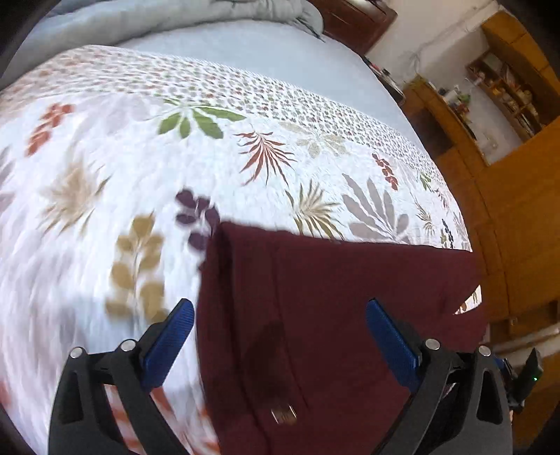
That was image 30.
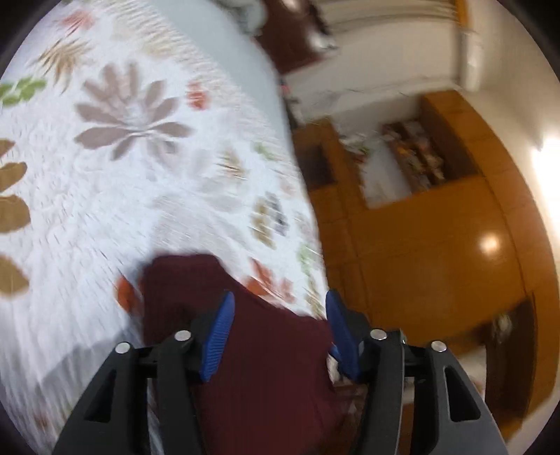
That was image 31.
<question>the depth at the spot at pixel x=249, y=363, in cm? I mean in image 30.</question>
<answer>14.3</answer>
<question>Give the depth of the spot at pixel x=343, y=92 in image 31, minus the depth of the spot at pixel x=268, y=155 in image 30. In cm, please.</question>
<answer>146.5</answer>
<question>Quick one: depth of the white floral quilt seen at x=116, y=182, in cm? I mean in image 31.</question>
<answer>13.6</answer>
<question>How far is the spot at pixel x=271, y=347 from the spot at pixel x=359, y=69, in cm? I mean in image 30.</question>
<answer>122.3</answer>
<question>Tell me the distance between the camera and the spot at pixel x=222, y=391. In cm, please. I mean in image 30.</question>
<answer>12.7</answer>
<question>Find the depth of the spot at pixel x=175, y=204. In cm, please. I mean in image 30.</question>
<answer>17.8</answer>
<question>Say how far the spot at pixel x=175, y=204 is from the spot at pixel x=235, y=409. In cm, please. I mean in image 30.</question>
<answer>18.0</answer>
